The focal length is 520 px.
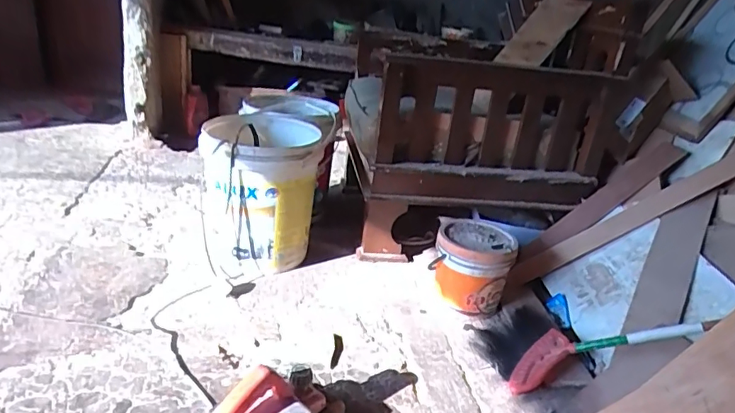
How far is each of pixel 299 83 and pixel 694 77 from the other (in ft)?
5.720

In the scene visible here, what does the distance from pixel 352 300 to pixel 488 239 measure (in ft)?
1.248

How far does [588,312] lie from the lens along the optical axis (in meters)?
1.315

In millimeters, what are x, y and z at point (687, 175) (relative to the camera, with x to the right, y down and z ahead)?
(891, -88, 1456)

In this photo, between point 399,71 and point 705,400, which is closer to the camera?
point 705,400

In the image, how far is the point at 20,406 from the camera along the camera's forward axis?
0.933m

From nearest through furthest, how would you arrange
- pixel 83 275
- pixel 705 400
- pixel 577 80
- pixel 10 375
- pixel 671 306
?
pixel 705 400 < pixel 10 375 < pixel 671 306 < pixel 83 275 < pixel 577 80

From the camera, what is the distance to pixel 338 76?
2573 mm

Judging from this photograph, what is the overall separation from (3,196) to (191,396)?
108.8cm

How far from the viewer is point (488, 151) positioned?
153.9 cm

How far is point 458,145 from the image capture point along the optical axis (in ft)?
5.012

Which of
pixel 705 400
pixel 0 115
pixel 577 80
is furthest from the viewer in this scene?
pixel 0 115

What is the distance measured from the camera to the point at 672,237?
1.314m

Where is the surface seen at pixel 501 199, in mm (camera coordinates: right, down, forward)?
(390, -22, 1524)

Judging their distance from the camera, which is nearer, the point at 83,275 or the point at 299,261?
the point at 83,275

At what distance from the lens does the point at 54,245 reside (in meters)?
1.379

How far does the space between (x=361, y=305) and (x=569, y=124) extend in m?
0.803

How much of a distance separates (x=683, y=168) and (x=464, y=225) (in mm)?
657

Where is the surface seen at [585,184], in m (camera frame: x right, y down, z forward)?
(0.644, -0.064, 1.543)

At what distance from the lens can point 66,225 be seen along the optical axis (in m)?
1.526

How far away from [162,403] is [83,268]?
540 millimetres

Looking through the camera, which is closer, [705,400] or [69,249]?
[705,400]

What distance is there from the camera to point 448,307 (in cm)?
133.3
